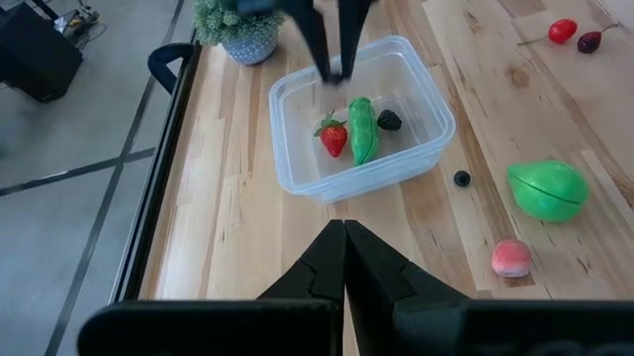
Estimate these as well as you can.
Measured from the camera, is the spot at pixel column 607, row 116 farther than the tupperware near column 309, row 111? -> nope
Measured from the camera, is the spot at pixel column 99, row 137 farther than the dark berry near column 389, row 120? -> yep
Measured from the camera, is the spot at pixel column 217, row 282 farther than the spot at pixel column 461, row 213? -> yep
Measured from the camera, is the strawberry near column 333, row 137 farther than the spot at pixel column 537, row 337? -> yep
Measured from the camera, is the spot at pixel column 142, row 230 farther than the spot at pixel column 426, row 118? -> yep
